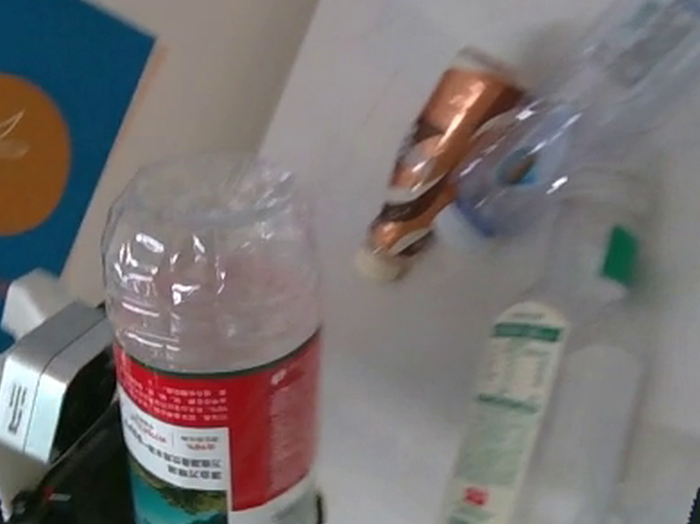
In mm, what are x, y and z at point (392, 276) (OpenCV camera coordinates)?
(30, 10, 489)

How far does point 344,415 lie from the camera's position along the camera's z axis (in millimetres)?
497

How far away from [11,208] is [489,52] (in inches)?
19.44

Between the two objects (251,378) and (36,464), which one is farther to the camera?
(36,464)

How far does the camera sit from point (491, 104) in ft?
1.350

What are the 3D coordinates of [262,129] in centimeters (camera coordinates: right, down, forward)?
(-10.6, -15.9, 84.6)

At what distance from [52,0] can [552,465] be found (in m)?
0.651

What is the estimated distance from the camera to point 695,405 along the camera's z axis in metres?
0.308

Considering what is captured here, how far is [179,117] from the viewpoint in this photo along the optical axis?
0.789m

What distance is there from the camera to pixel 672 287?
0.336 metres

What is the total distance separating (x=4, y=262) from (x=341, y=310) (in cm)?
38.3

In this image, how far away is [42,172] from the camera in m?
0.715

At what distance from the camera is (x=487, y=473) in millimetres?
301

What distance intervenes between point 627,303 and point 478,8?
0.287m

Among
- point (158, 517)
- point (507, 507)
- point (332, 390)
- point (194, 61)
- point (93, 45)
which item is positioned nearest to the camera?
point (158, 517)

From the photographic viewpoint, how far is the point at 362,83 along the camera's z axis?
2.099ft

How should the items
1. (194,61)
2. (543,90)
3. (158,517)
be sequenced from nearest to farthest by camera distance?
(158,517)
(543,90)
(194,61)

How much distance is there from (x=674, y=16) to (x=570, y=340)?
16.2cm

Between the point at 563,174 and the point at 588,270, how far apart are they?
106 millimetres

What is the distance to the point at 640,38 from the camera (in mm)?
339

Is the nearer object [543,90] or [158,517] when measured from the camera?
[158,517]

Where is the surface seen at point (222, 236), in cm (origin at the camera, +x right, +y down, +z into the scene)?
(-3.2, -0.6, 17.8)
